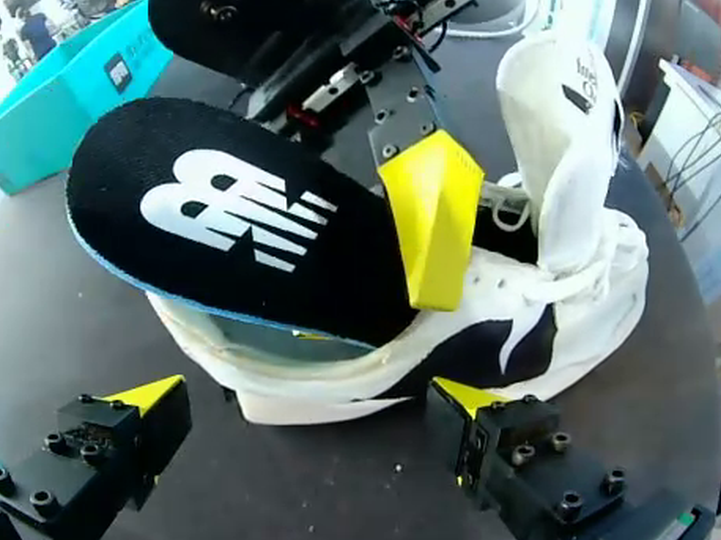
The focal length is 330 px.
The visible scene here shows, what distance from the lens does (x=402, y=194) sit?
0.285 feet

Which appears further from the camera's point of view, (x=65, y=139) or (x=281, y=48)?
(x=65, y=139)

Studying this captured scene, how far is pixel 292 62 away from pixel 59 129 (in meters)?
0.396

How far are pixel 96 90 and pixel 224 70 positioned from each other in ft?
1.122

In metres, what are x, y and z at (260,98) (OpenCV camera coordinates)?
(-0.041, -0.074, 0.125)

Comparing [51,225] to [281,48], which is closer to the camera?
[281,48]

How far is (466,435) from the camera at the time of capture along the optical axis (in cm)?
7.7

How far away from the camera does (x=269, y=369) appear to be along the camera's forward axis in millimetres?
114

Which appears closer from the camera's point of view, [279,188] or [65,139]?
[279,188]

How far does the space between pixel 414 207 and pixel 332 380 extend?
2.63 inches

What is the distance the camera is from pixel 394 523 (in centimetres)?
15.2

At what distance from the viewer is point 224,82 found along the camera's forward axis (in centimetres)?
37.6

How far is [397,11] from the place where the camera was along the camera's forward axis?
96mm

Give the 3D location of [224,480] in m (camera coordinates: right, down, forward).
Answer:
(-0.078, 0.133, 0.164)

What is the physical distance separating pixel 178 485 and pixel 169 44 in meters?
0.246

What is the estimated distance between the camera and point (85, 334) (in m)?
0.209

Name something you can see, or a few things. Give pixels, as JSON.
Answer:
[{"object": "insole", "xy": [225, 216]}]

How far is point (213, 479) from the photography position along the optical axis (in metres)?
0.163
